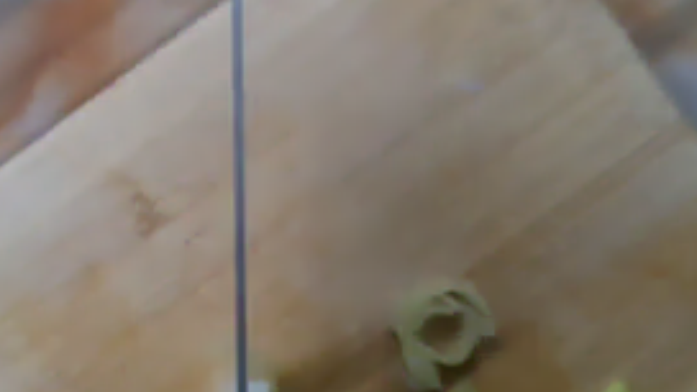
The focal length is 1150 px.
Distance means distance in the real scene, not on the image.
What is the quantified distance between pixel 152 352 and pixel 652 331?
5.26 inches

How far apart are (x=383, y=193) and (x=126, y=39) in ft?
0.276

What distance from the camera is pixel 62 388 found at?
0.305 meters

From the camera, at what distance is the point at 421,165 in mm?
310

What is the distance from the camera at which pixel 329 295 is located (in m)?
0.309

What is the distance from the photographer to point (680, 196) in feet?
1.033

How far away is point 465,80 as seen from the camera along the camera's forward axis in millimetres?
310

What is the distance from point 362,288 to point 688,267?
8.7 centimetres

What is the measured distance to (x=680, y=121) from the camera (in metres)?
0.314

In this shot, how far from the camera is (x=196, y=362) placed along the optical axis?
12.10 inches

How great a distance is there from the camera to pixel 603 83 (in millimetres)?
312

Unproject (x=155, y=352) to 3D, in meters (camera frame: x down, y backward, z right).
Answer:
(0.042, -0.307, -0.052)

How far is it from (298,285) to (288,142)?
3.8 centimetres

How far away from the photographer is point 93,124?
0.998ft

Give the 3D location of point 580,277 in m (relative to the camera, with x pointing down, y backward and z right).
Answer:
(0.022, -0.314, 0.062)

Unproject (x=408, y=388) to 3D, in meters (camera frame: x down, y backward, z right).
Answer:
(0.052, -0.311, 0.016)

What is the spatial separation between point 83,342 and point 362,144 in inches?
3.60

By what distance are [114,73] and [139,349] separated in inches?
3.06
